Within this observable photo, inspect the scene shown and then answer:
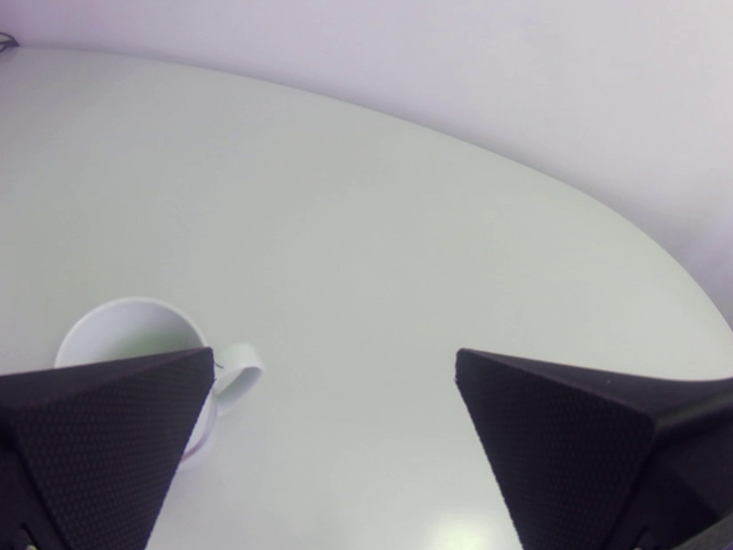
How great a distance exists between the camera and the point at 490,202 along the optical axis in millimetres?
447

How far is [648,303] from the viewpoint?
0.41 meters

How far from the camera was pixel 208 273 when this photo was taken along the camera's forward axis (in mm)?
317

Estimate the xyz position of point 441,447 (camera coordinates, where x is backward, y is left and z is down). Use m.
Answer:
(-0.270, -0.055, 0.125)

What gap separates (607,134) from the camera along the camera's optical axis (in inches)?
17.86

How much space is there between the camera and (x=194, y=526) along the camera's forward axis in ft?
0.67

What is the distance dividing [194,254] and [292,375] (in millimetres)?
137

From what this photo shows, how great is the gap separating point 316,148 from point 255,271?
184 millimetres

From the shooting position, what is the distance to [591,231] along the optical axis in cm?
46.4

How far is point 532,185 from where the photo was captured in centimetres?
49.2

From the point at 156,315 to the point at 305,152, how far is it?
0.976ft

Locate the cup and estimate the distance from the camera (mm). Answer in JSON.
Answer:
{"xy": [130, 332], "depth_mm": 187}

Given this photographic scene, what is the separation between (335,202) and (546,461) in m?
0.35

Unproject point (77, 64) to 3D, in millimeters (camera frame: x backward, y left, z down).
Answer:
(-494, 495, -360)

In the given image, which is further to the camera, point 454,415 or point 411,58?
point 411,58

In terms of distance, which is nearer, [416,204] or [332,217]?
[332,217]

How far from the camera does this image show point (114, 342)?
18.4 centimetres
